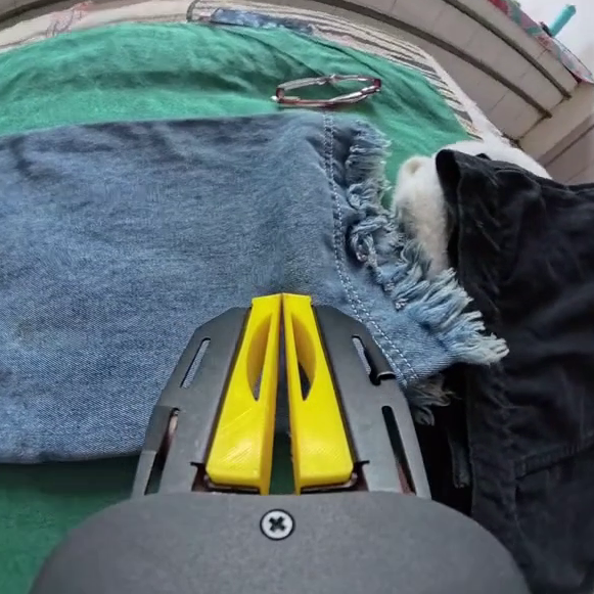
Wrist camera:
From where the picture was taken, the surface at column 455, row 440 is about 6.1 inches away.
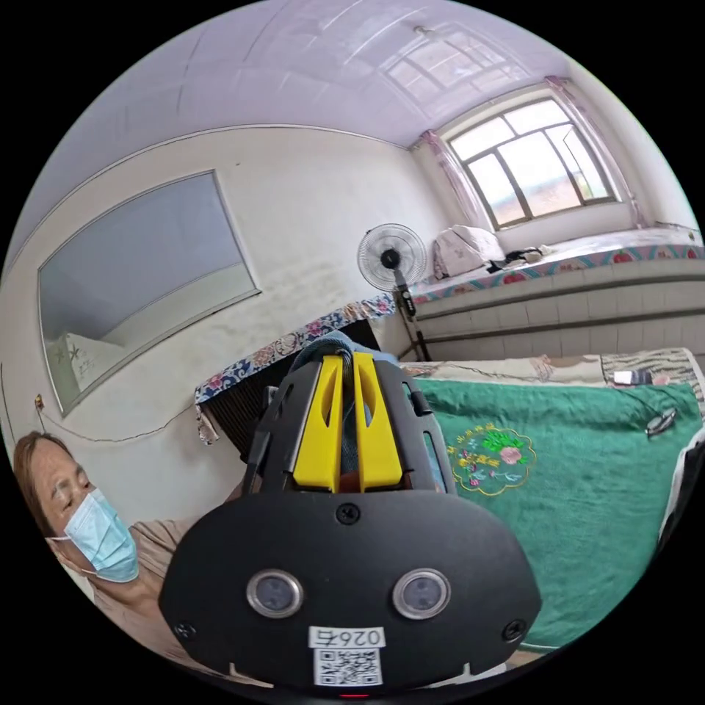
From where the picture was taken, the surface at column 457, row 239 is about 81.4 inches away.
